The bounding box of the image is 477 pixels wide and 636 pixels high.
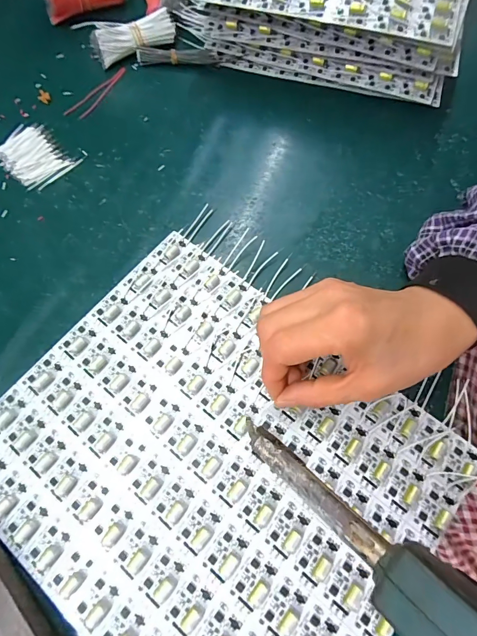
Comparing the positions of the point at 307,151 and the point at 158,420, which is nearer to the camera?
the point at 158,420

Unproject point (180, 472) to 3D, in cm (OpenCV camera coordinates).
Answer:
(-4.0, 10.5, 24.0)

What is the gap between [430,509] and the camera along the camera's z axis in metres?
0.231

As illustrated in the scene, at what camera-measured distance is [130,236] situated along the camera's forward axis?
30.7 cm

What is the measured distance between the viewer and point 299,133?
345mm

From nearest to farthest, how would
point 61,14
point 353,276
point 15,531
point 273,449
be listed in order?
point 273,449 < point 15,531 < point 353,276 < point 61,14

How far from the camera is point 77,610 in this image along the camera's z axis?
214 mm

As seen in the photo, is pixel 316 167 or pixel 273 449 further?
pixel 316 167

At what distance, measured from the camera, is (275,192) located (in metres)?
0.322

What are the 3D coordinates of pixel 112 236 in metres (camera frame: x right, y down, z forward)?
(-0.111, -0.071, 0.307)

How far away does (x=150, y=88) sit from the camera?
0.369 meters

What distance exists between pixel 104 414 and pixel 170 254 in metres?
0.135

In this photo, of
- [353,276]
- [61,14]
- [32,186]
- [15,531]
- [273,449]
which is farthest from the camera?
[61,14]

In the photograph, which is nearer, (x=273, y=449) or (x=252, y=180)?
(x=273, y=449)

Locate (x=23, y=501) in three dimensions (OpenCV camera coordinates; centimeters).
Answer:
(-14.3, 12.2, 23.5)

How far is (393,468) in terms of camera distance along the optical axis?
0.789ft

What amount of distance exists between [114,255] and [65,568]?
0.225 meters

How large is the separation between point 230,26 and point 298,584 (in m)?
0.482

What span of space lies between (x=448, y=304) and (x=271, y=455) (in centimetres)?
13.9

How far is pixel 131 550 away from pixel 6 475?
0.100m

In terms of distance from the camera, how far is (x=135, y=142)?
0.345m

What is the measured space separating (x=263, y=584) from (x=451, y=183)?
1.150 ft

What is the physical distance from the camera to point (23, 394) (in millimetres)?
258
